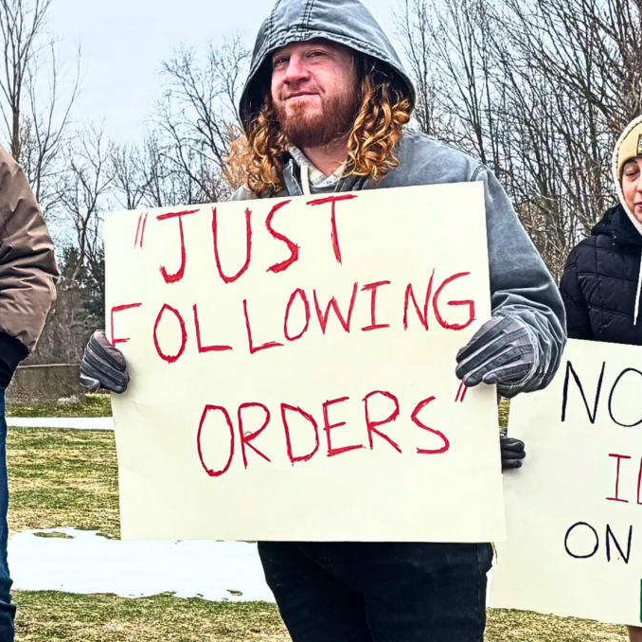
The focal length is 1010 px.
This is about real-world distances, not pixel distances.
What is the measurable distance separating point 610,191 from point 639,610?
1188 cm

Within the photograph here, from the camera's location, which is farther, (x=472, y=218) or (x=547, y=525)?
(x=547, y=525)

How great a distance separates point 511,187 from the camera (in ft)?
58.1

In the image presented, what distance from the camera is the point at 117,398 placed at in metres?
1.89

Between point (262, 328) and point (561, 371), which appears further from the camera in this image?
point (561, 371)

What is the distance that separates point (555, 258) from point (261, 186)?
13.6 m

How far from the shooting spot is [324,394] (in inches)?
70.3

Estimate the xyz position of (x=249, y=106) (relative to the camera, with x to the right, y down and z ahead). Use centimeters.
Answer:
(-15, -44, 205)

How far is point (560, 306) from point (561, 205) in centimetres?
1472

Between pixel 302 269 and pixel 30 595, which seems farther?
pixel 30 595

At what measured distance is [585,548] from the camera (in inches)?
99.3

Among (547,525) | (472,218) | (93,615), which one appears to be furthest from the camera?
(93,615)

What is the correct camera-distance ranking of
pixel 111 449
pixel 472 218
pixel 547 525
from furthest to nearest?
pixel 111 449
pixel 547 525
pixel 472 218

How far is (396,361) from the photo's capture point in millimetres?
1745

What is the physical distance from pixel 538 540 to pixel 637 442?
35 centimetres

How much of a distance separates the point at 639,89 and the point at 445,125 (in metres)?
6.90

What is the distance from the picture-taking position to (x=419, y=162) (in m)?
1.84

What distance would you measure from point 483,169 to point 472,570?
2.36ft

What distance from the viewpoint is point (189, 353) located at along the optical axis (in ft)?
6.10

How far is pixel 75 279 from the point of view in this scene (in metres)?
37.1

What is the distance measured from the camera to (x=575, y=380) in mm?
2541

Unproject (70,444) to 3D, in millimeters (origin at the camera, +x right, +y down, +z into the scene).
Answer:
(-2534, 1250, 10215)

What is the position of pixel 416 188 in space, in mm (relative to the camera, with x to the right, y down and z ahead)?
(165, -228, 1734)
